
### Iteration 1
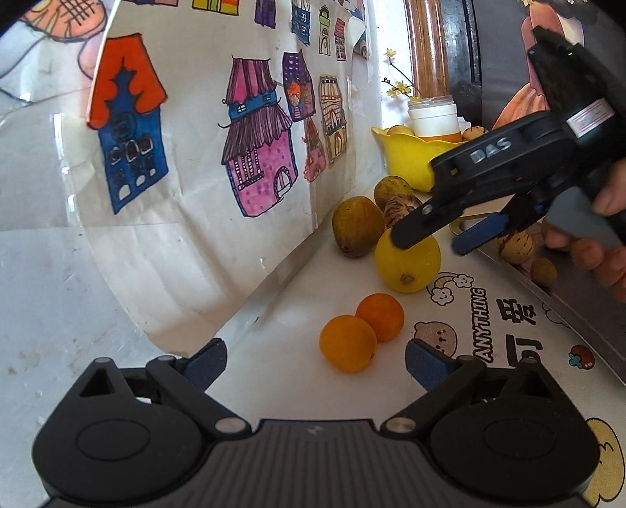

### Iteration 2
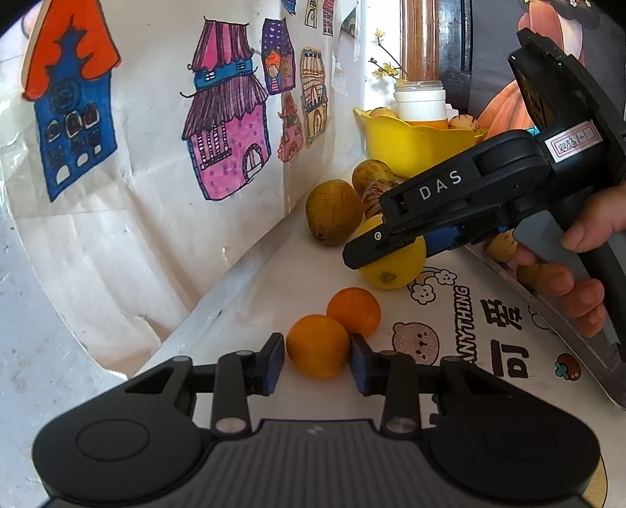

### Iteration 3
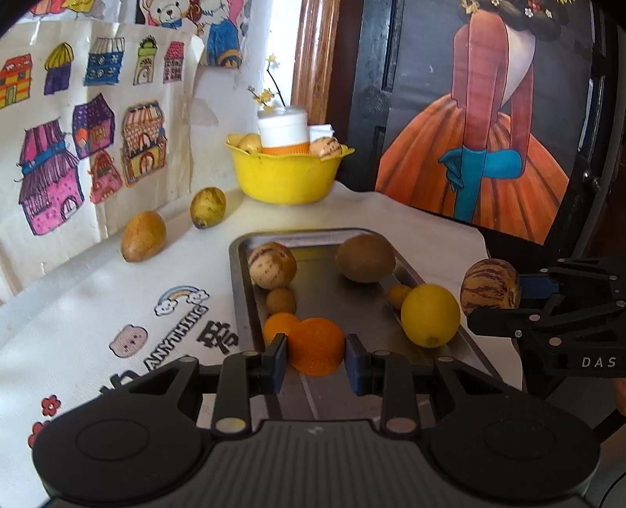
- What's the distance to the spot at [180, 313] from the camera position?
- About 253 millimetres
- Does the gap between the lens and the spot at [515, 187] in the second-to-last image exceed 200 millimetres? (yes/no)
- No
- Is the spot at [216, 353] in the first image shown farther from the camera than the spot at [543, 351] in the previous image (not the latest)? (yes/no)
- No
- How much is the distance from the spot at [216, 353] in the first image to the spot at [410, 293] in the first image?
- About 168 millimetres
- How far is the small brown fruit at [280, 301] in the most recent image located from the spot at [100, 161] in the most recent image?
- About 257 millimetres
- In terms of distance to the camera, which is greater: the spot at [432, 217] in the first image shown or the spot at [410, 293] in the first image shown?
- The spot at [410, 293] in the first image shown
